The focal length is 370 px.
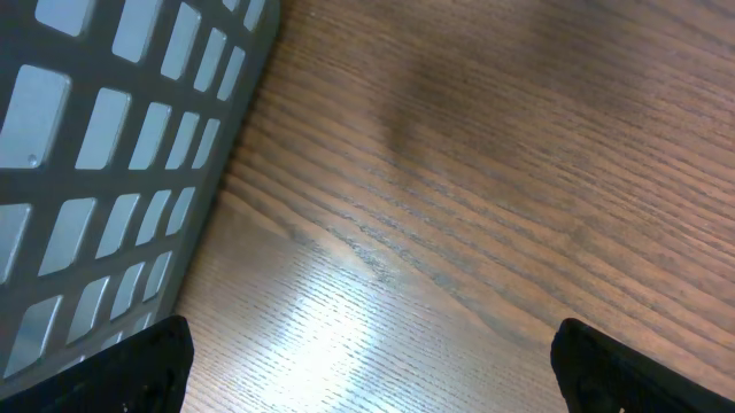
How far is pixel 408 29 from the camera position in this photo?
22.0 cm

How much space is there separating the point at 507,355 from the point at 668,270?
0.333ft

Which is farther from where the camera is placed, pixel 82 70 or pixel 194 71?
pixel 194 71

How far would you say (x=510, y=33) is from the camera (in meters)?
0.21

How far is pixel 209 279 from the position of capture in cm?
24.6

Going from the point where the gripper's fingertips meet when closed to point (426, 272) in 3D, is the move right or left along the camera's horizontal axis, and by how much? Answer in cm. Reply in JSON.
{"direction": "right", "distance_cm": 3.5}

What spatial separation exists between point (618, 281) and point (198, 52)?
9.58 inches

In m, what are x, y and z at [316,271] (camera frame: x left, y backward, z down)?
(0.034, -0.235, 0.040)

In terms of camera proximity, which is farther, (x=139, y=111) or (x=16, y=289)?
(x=139, y=111)

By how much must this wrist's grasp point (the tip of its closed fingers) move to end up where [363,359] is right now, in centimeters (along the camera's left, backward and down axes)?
(0.4, -13.8, 6.2)

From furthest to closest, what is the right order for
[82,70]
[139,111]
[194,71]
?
1. [194,71]
2. [139,111]
3. [82,70]

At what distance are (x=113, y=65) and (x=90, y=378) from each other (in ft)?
0.30

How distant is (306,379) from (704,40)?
0.30 meters

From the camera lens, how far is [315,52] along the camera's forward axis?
0.23m

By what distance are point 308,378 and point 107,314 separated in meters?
0.13

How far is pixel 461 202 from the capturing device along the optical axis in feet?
0.72

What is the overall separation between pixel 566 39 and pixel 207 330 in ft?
0.93

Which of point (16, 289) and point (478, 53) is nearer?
point (16, 289)

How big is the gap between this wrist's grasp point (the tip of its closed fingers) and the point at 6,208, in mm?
101

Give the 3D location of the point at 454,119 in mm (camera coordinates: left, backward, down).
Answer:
(-49, -218, -51)

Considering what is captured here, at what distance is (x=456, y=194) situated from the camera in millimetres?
220

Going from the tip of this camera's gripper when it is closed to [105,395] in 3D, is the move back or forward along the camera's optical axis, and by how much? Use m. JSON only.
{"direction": "back", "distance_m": 0.029}

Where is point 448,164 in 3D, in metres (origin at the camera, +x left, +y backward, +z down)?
(-0.046, -0.220, -0.025)

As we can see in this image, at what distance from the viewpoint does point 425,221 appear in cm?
22.4

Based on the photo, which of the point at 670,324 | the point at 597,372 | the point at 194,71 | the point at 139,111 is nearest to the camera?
the point at 597,372

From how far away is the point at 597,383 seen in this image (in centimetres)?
7.7

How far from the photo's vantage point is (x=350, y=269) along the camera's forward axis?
23.2cm
